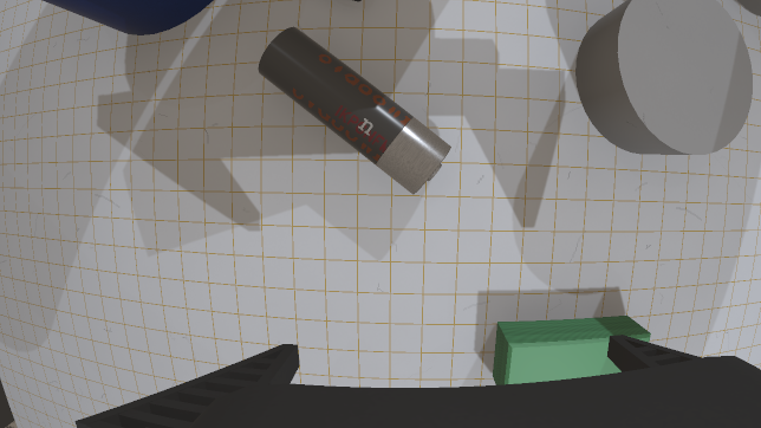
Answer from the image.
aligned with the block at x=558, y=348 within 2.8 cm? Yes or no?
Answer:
No
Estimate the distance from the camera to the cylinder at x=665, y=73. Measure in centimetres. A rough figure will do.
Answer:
Approximately 12 cm.
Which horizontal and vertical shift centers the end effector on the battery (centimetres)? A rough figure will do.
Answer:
About 3 cm left and 7 cm up.
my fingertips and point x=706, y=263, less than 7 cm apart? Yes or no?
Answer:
No
